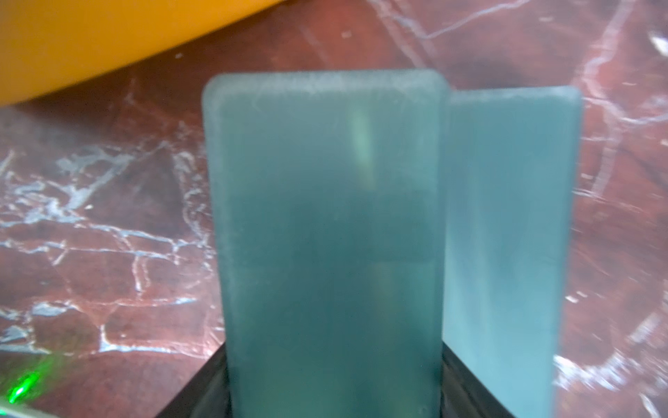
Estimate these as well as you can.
Prompt: how about the spot at (377, 362), is it farther than 0.16 m from the camera
Response: no

Prompt: Which lies at the greater depth: the spot at (144, 109) or the spot at (236, 309)? Tell me briefly.
Response: The spot at (144, 109), by depth.

Prompt: farther from camera: the spot at (372, 361) or the spot at (485, 45)? Answer in a sentence.
Response: I'd go with the spot at (485, 45).

